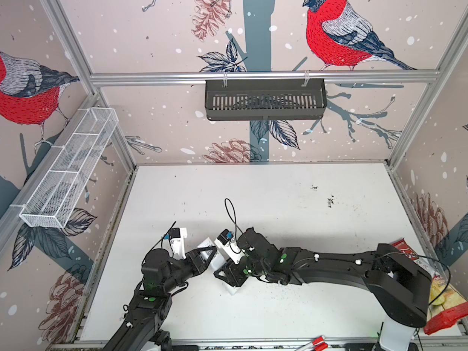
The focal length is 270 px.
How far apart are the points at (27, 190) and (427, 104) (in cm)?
130.6
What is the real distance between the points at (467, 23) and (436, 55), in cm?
11.4
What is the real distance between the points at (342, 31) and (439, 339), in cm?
96.7
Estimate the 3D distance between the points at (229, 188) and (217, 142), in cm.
22.1
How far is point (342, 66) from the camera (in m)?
0.957
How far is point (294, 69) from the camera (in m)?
0.985
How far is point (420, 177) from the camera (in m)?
1.098
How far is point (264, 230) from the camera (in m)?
1.020
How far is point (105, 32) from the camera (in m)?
0.866
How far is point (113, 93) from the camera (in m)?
1.053
